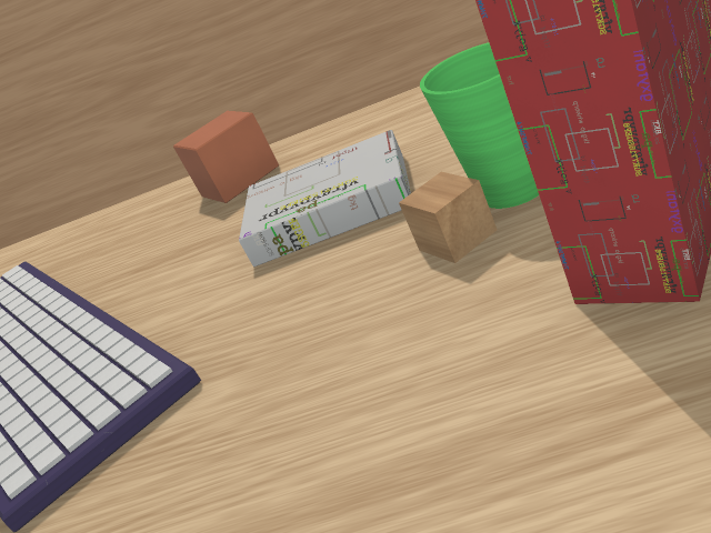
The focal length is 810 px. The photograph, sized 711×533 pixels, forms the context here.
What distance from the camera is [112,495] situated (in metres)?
0.448

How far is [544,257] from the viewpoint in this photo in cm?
46.8

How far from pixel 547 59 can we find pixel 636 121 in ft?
0.152

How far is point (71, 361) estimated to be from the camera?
1.844ft

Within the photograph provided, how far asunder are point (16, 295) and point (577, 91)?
0.534 m

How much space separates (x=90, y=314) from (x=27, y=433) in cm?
12.6

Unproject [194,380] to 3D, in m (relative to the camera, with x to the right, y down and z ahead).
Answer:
(-0.098, 0.070, 0.502)

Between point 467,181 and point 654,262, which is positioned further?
point 467,181

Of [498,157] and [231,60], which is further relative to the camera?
[231,60]

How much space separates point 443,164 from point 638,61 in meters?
0.301

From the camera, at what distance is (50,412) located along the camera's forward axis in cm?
51.5

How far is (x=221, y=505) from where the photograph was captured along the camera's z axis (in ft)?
1.328

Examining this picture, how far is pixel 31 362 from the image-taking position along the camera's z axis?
1.917 feet

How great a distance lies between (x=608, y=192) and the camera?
1.213ft

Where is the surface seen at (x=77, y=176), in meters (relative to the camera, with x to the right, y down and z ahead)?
(-0.415, -0.135, 1.231)

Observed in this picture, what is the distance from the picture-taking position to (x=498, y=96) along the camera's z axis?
0.481 m

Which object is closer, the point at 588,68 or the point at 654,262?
the point at 588,68
